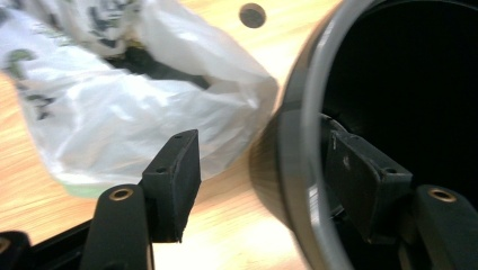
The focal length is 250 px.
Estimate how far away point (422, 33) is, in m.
0.20
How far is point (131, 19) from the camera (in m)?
0.22
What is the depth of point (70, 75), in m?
0.18
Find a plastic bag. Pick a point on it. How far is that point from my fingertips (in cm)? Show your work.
Where the fingertips would meet: pixel (260, 152), depth ≈ 11.4 cm
Plastic bag: pixel (105, 114), depth ≈ 17.4 cm
Forward = object depth - fingertip depth = 17.4 - 11.4 = 6.0 cm
Right of the fingertips ≈ -10.6 cm
Down from the fingertips ≈ -2.3 cm
Total distance = √(forward² + right² + down²) = √(6.0² + (-10.6)² + (-2.3)²) = 12.4 cm
